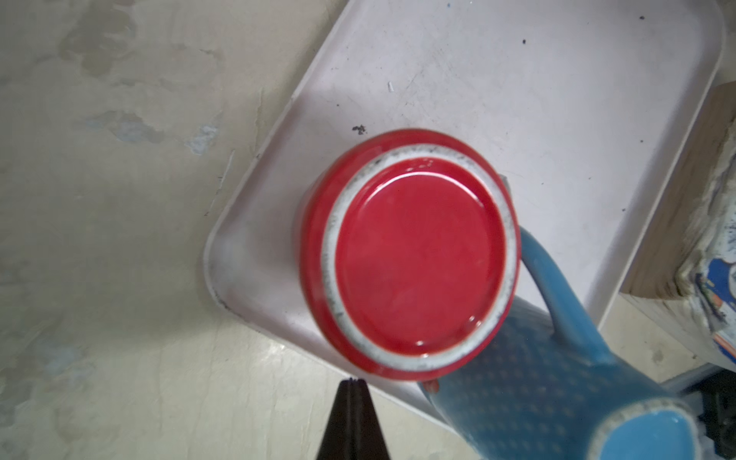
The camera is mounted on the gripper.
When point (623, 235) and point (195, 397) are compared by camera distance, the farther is point (623, 235).
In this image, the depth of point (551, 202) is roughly 20 cm.
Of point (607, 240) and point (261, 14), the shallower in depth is point (261, 14).
